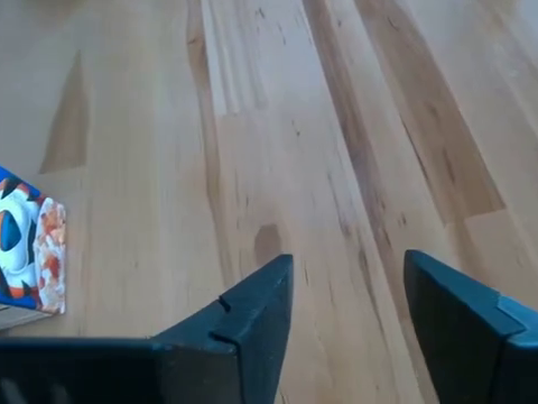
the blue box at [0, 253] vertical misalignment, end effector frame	down: 3.0 cm
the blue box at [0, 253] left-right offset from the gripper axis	left: 16.5 cm
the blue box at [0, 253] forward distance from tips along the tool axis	6.1 cm
